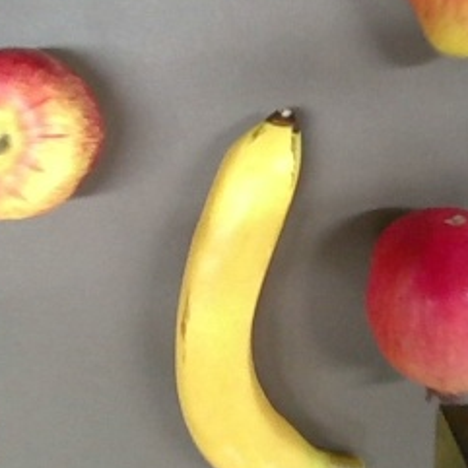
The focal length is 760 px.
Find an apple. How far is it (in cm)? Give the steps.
Pixel: (10, 121)
Edges: (8, 47), (8, 218)
Apparent span = 218 - 47 = 171 px
Physical span ~ 6.8 cm
Distance = focal length * physical span / apparent span = 760 * 6.8 / 171 = 30.2 cm
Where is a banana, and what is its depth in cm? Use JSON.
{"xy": [239, 430], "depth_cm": 34.6}
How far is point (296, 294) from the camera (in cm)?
37.1
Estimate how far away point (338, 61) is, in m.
0.352
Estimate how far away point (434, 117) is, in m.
0.357
